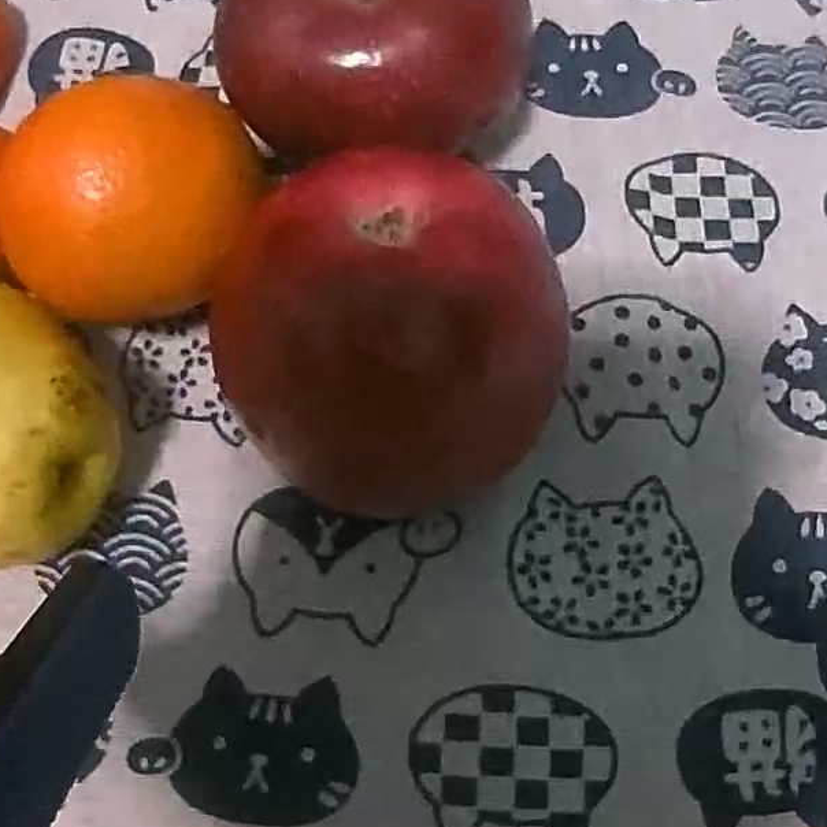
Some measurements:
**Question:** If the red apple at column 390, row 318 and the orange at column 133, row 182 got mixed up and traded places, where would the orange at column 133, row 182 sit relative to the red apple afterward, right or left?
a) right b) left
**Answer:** a) right

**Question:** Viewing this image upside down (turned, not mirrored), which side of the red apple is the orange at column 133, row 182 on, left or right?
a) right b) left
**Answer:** a) right

